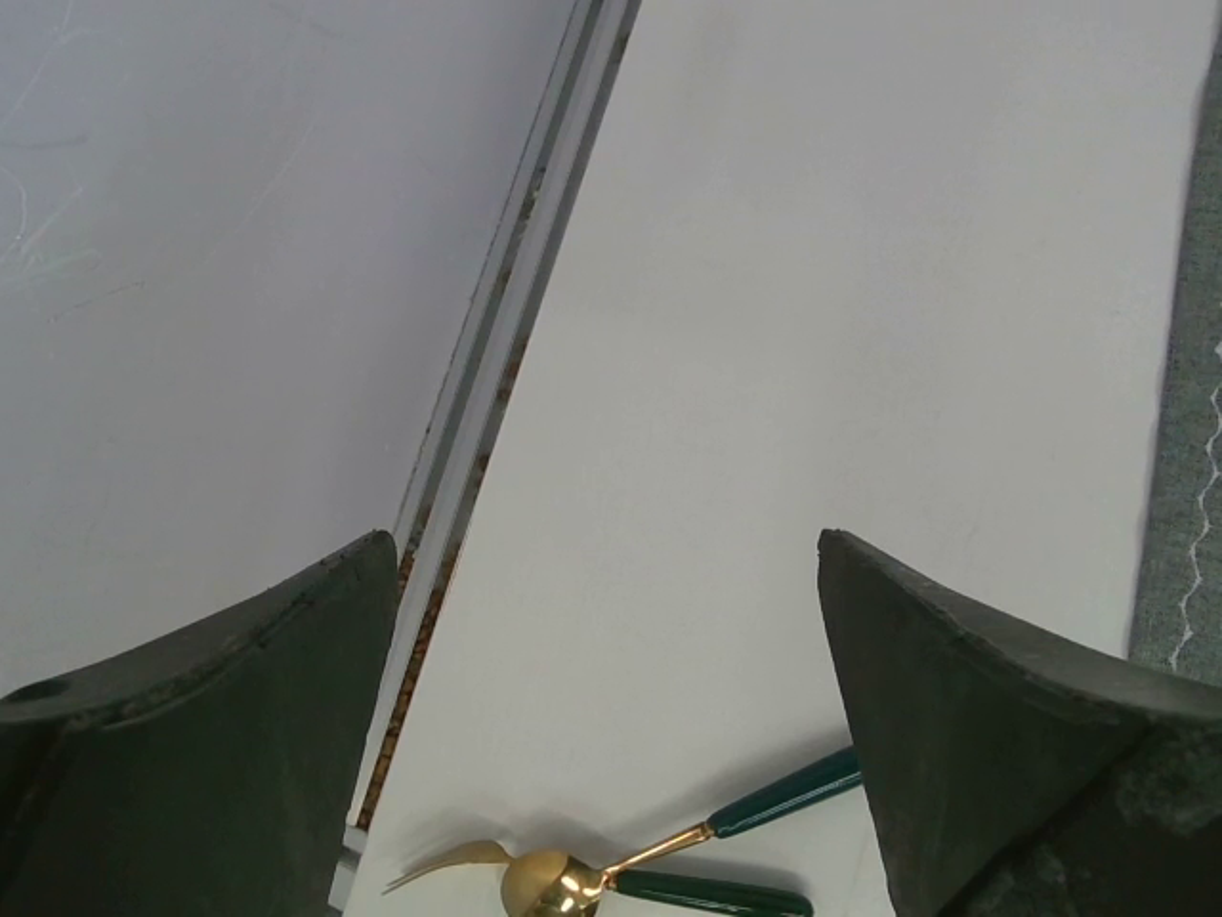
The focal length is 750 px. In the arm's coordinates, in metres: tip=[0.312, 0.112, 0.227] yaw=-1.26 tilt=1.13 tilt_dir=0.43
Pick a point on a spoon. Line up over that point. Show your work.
Spoon: at (548, 883)
Where the gripper would land: (720, 604)
Gap right in the image: about -0.080 m
Gap up in the image: about -0.124 m
Image right, in the arm's axes = (cos(yaw), sin(yaw)) = (cos(-1.26), sin(-1.26)) = (0.306, -0.952)
Image up, in the arm's axes = (-sin(yaw), cos(yaw)) = (0.952, 0.306)
Move = gap right * image right + gap up * image up = -0.080 * (0.306, -0.952) + (-0.124) * (0.952, 0.306) = (-0.143, 0.038) m
Target = tip + move = (0.312, 0.112) + (-0.143, 0.038) = (0.169, 0.150) m
Length of the move = sqrt((-0.143)^2 + 0.038^2) = 0.148 m
Lined up before the move (within 0.02 m)? 0.148 >= 0.02, so no
